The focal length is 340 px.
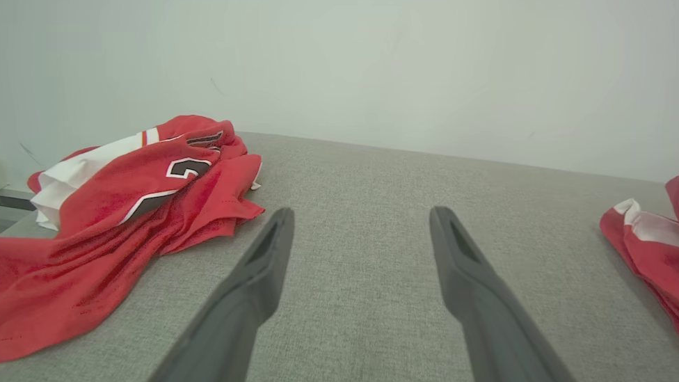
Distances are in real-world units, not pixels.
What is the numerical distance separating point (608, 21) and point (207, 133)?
24.49 inches

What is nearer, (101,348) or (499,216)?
(101,348)

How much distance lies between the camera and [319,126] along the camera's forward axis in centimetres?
66.6

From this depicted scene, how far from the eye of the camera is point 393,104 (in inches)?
24.60

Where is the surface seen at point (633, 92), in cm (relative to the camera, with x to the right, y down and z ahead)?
(50.9, -17.2, 54.9)

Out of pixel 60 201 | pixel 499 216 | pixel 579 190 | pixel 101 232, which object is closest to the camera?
pixel 101 232

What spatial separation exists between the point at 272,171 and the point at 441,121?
37.2 cm

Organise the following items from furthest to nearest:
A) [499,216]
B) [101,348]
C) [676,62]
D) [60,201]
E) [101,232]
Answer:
[676,62], [499,216], [60,201], [101,232], [101,348]

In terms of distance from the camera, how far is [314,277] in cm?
24.5

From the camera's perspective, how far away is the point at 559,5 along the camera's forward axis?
51.5 centimetres

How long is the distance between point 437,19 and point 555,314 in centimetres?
49.5

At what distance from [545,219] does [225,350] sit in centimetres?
33.8

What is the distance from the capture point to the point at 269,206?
1.057 feet

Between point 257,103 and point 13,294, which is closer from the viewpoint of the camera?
point 13,294

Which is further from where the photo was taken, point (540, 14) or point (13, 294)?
point (540, 14)

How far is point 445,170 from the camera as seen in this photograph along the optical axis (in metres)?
0.411

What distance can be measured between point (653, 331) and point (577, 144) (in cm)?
49.1

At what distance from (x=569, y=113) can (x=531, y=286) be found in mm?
483

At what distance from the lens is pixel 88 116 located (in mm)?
731

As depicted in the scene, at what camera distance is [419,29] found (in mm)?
563

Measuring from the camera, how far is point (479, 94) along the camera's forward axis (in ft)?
1.948

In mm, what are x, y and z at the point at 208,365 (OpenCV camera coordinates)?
(-25, 34, 64)

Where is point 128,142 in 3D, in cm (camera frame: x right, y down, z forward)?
(-18.6, -4.3, 30.8)
